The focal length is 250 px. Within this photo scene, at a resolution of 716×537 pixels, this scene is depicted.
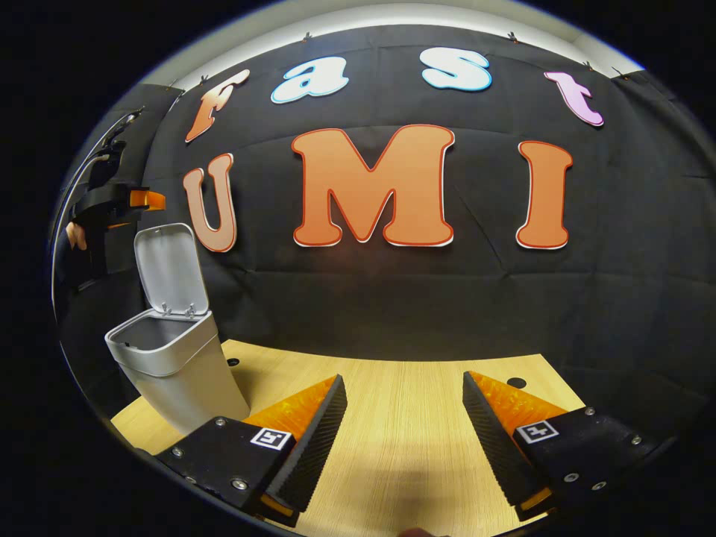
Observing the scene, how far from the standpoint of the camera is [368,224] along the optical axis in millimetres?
509

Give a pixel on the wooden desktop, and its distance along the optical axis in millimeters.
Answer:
(401, 418), 399 millimeters

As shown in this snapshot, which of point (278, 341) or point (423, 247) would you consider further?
point (278, 341)

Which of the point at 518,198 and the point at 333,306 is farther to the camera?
the point at 333,306

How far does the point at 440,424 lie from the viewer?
1.185ft

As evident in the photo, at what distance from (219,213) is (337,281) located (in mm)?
422

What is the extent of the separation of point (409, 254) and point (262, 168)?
450mm

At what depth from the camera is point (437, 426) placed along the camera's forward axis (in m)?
0.355

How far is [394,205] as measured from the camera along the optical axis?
48.2 centimetres

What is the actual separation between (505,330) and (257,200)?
0.754 metres

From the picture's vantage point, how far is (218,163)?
549 mm

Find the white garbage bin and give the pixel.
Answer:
(174, 373)

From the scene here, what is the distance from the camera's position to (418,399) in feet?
1.488

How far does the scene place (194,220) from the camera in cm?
62.1

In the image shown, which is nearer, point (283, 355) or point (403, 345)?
point (403, 345)

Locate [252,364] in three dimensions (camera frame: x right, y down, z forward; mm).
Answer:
(-335, 323, 623)

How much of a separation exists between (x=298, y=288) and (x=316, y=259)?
0.345ft

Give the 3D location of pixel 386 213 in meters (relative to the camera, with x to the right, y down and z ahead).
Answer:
(0.059, -0.133, 0.492)

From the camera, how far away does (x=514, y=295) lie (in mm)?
482
